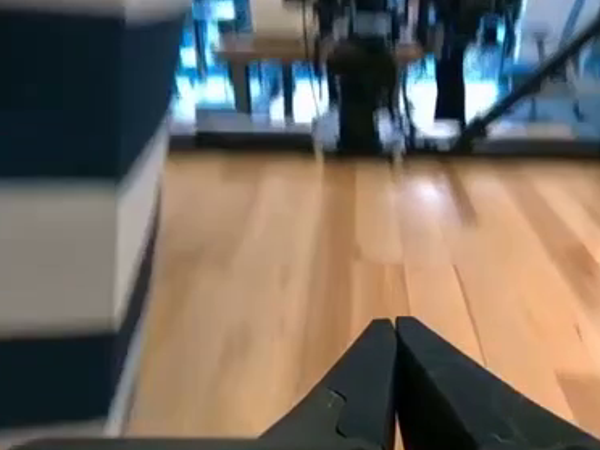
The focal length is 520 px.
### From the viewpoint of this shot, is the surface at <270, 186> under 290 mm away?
no

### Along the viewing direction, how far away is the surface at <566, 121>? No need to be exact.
The estimated depth of the surface at <566, 121> from the camera is 776 mm.

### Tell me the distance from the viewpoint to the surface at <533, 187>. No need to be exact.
The depth of the surface at <533, 187> is 641 mm.

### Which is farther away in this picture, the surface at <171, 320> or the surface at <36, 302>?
Between the surface at <171, 320> and the surface at <36, 302>, the object deeper in the scene is the surface at <171, 320>.

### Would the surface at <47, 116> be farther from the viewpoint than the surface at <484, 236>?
no

